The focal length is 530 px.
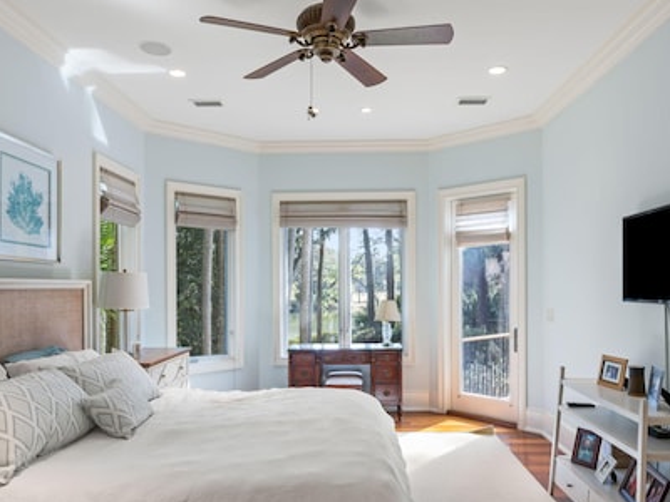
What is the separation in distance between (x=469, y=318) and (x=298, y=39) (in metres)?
3.48

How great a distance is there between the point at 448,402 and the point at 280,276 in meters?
2.19

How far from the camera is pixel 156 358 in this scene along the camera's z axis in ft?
12.5

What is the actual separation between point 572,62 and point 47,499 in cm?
391

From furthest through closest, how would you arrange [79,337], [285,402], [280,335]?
[280,335] > [79,337] > [285,402]

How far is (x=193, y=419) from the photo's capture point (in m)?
2.55

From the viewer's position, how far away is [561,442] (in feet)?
13.7

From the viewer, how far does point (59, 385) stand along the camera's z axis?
229 cm

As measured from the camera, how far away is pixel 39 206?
3183 millimetres

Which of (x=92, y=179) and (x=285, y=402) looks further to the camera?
(x=92, y=179)

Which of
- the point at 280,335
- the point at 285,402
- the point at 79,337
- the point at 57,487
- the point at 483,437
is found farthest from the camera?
the point at 280,335

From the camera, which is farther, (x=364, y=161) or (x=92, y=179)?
(x=364, y=161)

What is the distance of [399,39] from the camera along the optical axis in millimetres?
2566

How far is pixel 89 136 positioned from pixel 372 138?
8.82ft

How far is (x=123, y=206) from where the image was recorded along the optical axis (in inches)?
172

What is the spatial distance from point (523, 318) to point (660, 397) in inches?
92.1

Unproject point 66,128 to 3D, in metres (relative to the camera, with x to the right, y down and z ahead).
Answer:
(-1.79, -0.81, 3.58)

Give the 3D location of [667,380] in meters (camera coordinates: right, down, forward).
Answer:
(1.80, 0.71, 2.82)

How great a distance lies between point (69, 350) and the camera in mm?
3330

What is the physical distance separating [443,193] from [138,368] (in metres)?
3.55

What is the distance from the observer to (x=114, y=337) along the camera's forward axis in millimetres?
4363

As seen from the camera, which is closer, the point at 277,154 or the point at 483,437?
the point at 483,437

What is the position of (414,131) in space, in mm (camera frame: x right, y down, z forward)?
(777, -1155, 5268)
